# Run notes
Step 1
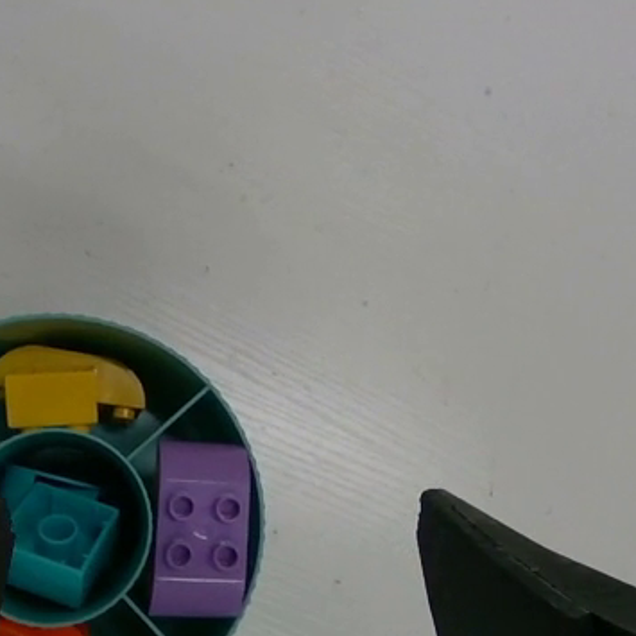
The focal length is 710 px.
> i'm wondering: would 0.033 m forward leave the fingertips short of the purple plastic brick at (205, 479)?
yes
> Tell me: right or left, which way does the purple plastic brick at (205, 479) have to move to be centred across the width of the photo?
right
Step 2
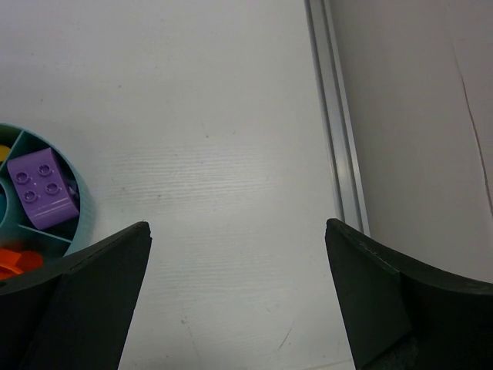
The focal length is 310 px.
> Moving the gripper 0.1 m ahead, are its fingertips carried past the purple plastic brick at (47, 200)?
yes
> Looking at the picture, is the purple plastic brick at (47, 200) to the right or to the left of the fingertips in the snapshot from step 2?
left
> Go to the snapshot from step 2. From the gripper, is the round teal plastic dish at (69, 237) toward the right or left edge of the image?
left
